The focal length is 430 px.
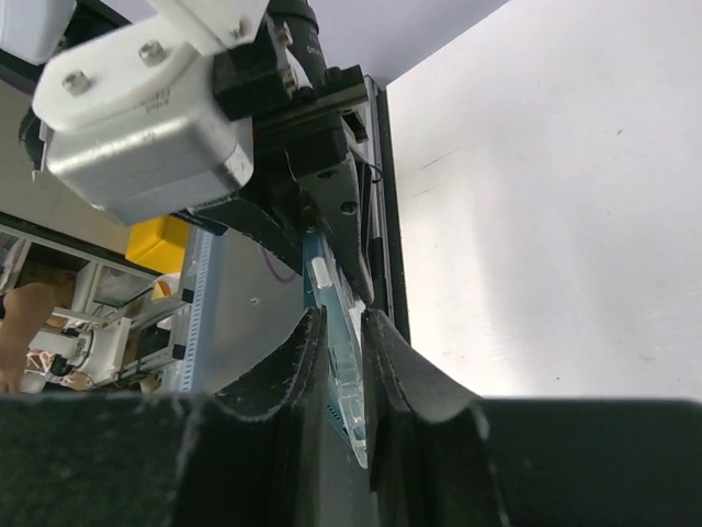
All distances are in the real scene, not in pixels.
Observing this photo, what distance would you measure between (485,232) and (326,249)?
1.101 ft

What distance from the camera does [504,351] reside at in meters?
0.425

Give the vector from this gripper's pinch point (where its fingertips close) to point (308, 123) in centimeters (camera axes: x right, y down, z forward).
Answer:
(-1.4, -6.7, -0.3)

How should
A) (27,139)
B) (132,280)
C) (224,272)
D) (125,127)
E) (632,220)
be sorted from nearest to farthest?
(125,127) < (632,220) < (27,139) < (224,272) < (132,280)

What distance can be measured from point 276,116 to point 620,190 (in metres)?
0.382

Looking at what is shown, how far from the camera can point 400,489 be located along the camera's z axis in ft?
0.222

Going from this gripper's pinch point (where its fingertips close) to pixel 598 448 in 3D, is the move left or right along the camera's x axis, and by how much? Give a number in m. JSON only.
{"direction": "right", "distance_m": 0.020}

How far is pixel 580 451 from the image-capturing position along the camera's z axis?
0.031m

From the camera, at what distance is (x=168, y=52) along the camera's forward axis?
9.5 centimetres

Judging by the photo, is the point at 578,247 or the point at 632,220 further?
the point at 578,247

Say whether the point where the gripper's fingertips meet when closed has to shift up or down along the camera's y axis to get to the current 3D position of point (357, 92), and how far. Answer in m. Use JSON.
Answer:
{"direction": "up", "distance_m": 0.078}

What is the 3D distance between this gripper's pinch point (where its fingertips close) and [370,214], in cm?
48.6

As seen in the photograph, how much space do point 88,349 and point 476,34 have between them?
3.314 feet

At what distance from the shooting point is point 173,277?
2.669 meters

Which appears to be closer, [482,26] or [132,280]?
[482,26]

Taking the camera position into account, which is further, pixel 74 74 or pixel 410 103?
pixel 410 103

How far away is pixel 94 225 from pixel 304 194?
8.670 feet

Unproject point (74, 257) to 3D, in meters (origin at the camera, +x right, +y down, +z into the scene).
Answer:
(-1.619, -0.054, 2.456)

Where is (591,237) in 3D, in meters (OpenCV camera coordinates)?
(0.229, -0.028, 0.406)

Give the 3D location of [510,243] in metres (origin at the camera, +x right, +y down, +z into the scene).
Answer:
(0.171, -0.026, 0.462)

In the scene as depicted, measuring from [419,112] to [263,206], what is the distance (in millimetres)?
517

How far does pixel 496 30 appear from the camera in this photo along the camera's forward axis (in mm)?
586

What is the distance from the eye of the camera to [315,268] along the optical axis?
0.610 ft

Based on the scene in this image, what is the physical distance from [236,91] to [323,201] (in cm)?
8.6

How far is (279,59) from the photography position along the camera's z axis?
0.096m

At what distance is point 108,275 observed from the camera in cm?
271.3

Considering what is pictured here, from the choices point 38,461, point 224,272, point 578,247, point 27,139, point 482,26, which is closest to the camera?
point 38,461
